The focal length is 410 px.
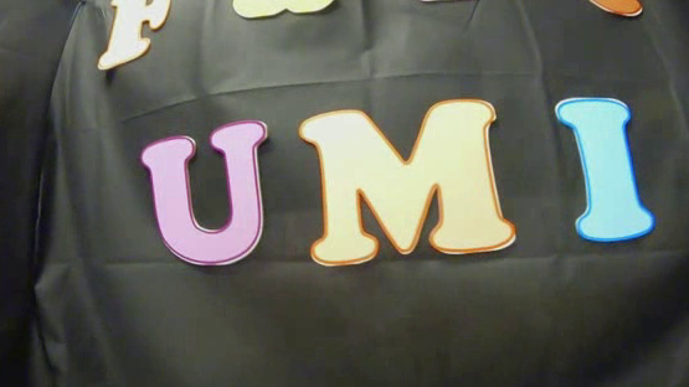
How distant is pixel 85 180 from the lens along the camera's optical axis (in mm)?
837

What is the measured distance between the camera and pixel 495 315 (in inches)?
24.72

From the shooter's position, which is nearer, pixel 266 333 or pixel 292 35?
pixel 266 333

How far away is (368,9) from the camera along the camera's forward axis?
0.791 meters

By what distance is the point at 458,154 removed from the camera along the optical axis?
0.695 m

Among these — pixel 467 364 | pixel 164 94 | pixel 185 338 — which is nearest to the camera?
pixel 467 364

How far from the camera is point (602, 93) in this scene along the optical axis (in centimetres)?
67.2

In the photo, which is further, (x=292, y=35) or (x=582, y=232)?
(x=292, y=35)

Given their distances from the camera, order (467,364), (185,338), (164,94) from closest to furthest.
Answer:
(467,364) → (185,338) → (164,94)

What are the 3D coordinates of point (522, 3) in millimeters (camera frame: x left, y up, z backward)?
(-380, 496, -747)

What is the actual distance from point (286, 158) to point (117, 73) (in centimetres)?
55.4

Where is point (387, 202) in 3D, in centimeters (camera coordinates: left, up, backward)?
(-7.4, -1.6, -69.9)

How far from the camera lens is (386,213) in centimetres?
69.4

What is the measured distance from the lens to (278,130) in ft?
2.492

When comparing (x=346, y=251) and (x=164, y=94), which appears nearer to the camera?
(x=346, y=251)

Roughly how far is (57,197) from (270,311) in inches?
25.47

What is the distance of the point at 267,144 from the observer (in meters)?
0.757

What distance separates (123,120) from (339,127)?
0.509 m

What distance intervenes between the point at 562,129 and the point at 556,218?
18.9 centimetres

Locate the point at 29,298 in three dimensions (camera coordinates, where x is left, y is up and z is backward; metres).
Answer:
(0.775, -0.239, -0.756)

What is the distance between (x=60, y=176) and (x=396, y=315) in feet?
2.874

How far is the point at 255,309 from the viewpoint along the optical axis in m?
0.702

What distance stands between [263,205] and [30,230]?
633mm
